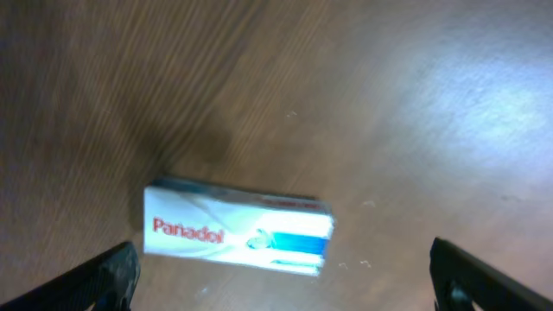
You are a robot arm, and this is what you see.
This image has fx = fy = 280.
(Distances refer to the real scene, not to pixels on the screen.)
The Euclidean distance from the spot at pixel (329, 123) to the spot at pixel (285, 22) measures seventy millimetres.
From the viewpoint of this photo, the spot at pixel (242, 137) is one hundred ninety-four millimetres away.
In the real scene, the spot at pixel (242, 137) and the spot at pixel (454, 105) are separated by one hundred forty-four millimetres, point to point.
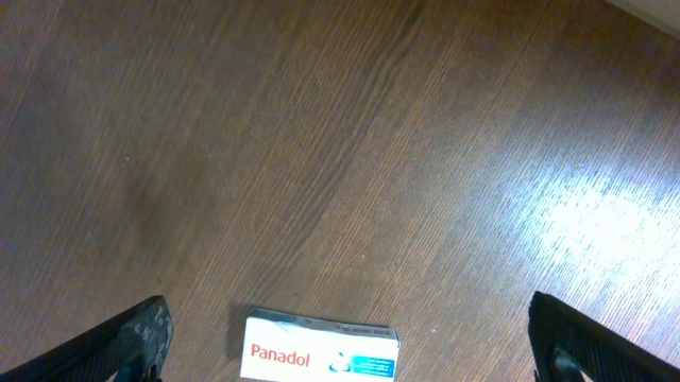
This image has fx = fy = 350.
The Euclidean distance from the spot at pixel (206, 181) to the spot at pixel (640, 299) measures three hundred eighty millimetres.
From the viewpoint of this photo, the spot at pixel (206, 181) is two hundred ninety-six millimetres away.
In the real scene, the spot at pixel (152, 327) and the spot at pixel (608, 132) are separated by three hundred forty-two millimetres, point to point.
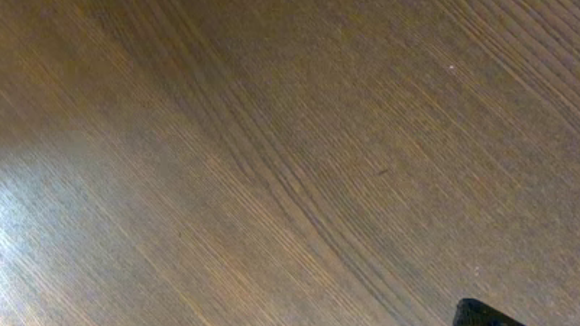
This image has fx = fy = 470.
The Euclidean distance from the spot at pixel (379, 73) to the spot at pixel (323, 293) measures one hundred fifty-eight millimetres.
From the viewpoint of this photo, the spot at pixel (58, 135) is three hundred fifty millimetres away.
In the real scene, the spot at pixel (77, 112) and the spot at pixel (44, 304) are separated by one hundred sixty-one millimetres, point to point.
